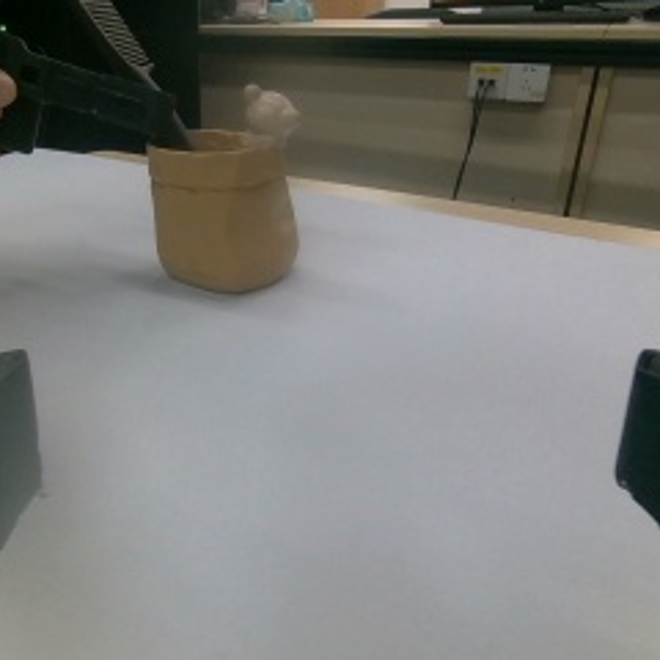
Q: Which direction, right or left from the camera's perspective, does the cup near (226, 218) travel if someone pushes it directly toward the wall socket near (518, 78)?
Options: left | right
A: right
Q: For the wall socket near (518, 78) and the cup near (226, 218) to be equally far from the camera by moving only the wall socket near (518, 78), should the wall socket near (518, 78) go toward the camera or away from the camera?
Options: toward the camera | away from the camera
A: toward the camera
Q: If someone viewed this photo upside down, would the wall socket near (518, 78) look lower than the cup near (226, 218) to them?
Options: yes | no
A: yes
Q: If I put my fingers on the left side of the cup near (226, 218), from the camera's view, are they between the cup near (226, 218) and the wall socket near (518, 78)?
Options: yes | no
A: no
